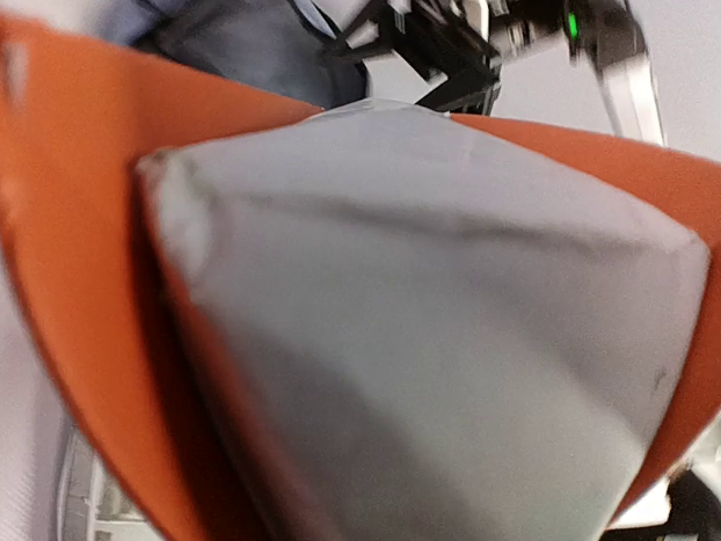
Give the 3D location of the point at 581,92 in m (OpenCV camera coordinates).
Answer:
(0.396, -0.314, 0.578)

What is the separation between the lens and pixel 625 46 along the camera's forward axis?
0.24 metres

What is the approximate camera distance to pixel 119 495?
0.681 ft

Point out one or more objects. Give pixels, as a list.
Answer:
- orange book (92,221)

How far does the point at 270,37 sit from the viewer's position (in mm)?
390

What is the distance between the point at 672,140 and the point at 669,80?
4.57 inches

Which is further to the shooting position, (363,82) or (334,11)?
(334,11)

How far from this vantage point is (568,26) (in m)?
0.25

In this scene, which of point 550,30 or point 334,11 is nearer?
point 550,30

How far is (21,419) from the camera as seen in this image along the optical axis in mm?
191

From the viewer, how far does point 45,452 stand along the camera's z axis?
0.20 m

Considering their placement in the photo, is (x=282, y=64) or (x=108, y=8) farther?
(x=282, y=64)

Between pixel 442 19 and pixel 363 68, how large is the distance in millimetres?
221

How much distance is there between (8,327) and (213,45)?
0.32 metres

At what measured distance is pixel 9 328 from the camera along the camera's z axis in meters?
0.20

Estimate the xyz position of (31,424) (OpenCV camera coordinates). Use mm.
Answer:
(-231, 112, 197)

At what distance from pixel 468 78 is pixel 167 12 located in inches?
11.82

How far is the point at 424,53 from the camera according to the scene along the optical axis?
0.28m
